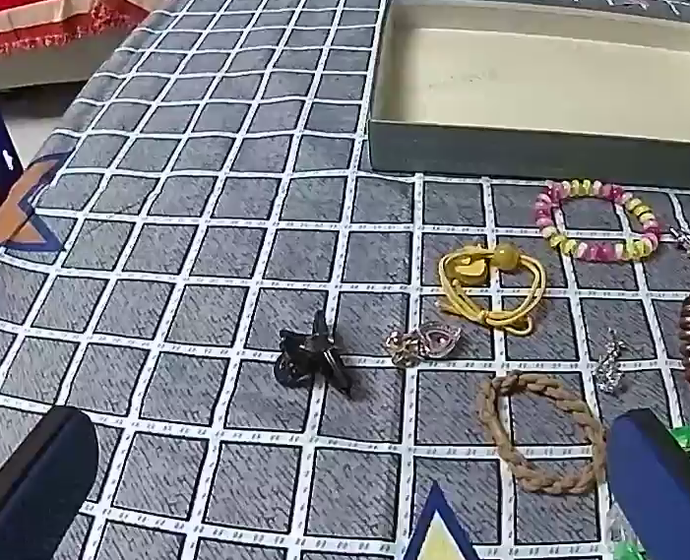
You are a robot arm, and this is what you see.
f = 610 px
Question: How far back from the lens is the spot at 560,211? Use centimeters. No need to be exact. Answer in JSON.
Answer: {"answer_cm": 33}

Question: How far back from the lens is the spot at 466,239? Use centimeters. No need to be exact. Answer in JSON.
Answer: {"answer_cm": 32}

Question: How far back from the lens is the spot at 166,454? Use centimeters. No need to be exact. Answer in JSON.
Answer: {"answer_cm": 24}

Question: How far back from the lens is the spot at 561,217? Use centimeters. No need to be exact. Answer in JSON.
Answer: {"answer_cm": 33}

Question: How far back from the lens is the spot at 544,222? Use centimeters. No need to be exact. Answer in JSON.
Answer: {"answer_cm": 32}

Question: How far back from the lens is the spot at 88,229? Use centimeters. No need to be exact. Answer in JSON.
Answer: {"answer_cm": 34}

